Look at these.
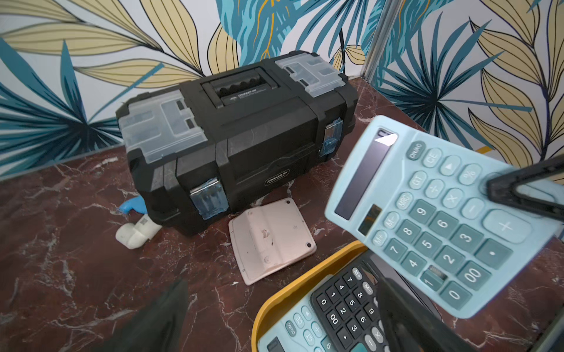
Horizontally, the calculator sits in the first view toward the right.
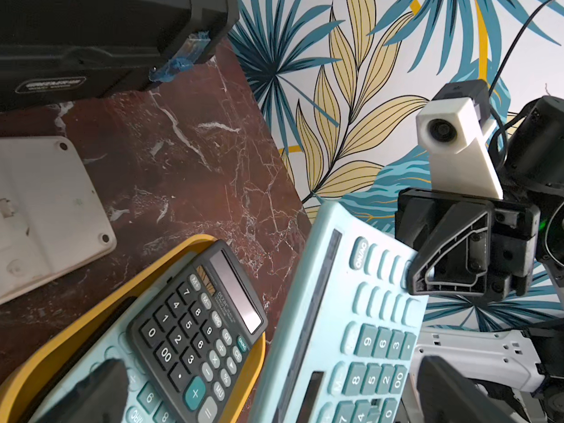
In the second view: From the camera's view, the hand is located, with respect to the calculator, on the right.
